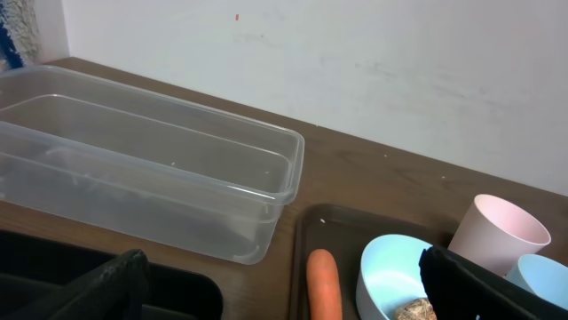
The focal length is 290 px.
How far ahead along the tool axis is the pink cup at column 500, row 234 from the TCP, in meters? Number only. 0.155
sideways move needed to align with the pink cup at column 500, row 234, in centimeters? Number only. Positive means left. -21.5
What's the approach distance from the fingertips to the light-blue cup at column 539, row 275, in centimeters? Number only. 12.1
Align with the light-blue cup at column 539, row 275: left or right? right
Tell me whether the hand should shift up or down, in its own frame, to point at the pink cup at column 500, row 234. down
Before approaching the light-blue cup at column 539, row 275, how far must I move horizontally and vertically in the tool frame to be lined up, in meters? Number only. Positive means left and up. -0.235, -0.139
